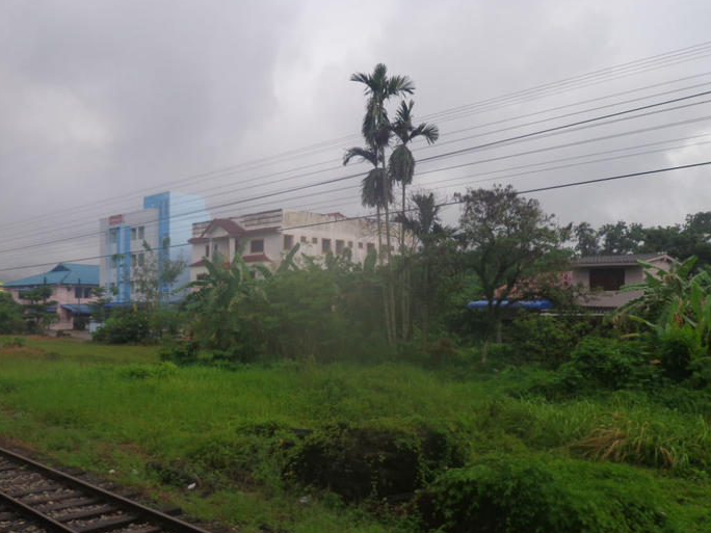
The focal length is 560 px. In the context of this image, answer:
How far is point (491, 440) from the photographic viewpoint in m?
8.26

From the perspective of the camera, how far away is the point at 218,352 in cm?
1900

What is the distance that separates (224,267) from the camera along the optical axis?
70.4 feet

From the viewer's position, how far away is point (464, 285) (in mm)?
20776

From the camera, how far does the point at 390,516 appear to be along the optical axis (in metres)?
6.32

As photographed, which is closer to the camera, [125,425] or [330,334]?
[125,425]

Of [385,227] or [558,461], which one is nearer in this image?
[558,461]

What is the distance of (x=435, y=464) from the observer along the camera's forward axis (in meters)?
7.19

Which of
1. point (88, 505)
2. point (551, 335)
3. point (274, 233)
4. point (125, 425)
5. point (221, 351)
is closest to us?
point (88, 505)

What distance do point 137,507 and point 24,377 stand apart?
11.4 meters

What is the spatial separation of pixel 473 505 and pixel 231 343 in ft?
48.1

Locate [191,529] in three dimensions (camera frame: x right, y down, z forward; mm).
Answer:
(-1729, 2776, 5710)

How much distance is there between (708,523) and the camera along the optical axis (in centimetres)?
551

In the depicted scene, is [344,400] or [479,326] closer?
[344,400]

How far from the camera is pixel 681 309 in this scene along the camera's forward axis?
13.4 metres

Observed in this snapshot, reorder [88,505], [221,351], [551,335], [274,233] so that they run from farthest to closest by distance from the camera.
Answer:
[274,233] > [221,351] > [551,335] > [88,505]

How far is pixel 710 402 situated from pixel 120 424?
10870mm

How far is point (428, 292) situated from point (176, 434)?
11.5m

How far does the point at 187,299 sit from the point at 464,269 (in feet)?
34.8

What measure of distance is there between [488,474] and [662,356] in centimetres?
797

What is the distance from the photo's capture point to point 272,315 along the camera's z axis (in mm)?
19151

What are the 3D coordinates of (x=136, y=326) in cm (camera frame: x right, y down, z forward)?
(-1305, 360, 3259)

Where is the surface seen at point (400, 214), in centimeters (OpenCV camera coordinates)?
(154, -177, 1941)
